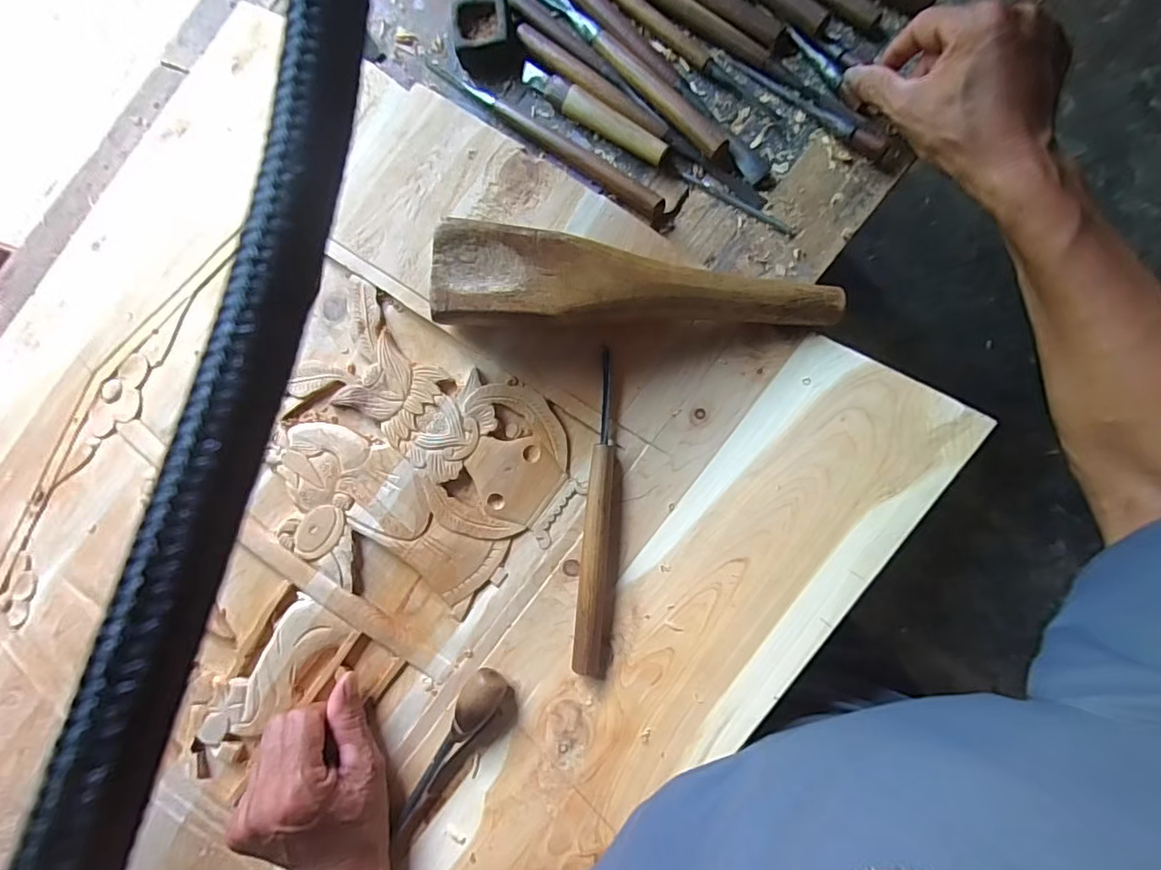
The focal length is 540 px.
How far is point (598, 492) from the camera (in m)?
0.38
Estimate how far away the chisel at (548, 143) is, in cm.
45.0
